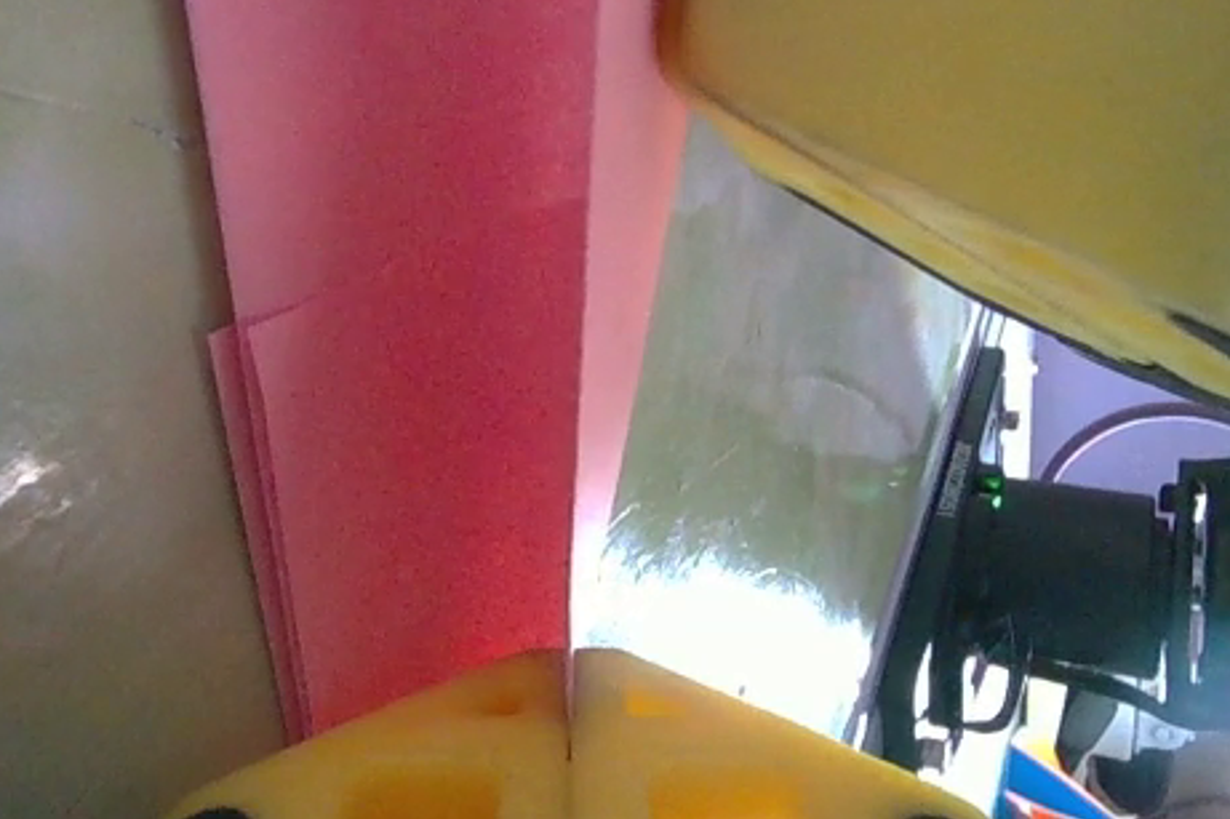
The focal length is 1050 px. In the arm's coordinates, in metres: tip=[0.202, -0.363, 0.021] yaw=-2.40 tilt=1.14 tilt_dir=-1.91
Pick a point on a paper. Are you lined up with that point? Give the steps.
Paper: at (428, 206)
Going straight down, the gripper lands at: (552, 635)
Gap right in the image ≈ -0.019 m
Gap up in the image ≈ 0.039 m
Image right, in the arm's axes = (cos(yaw), sin(yaw)) = (cos(-2.40), sin(-2.40)) = (-0.737, -0.675)
Image up, in the arm's axes = (-sin(yaw), cos(yaw)) = (0.675, -0.737)
Move = gap right × image right + gap up × image up = -0.019 × (-0.737, -0.675) + 0.039 × (0.675, -0.737) = (0.040, -0.016) m
New position = tip + move = (0.202, -0.363) + (0.040, -0.016) = (0.242, -0.379) m
Length of the move = √(0.040² + (-0.016)²) = 0.043 m
Lined up (within 0.02 m)? 0.043 ≥ 0.02, so no
